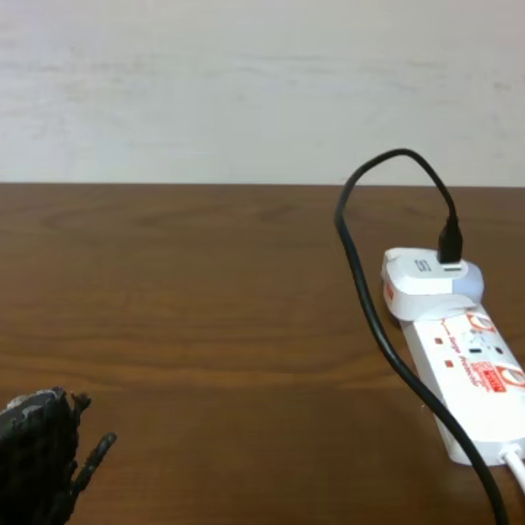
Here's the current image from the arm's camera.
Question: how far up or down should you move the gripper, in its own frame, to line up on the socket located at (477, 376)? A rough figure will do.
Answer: 12 cm down

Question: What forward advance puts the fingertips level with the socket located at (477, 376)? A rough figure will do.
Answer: approximately 17 cm

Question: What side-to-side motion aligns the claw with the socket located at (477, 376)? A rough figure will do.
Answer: 11 cm to the right

